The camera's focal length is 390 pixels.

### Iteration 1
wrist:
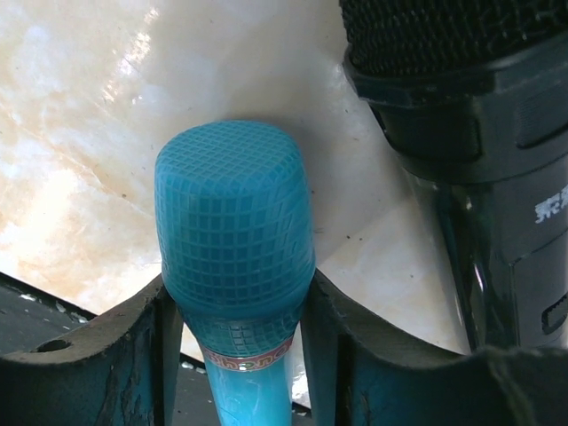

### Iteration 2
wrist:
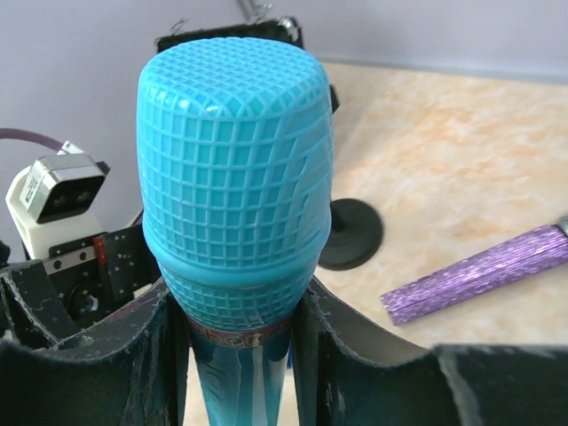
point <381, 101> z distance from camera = 669 millimeters
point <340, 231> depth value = 524 millimeters
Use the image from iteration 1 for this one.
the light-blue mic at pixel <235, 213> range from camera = 88 millimeters
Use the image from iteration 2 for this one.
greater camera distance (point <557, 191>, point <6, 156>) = point <6, 156>
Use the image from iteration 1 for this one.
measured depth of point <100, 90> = 105 millimeters
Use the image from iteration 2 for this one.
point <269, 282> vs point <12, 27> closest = point <269, 282>
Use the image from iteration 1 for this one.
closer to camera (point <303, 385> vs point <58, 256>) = point <58, 256>
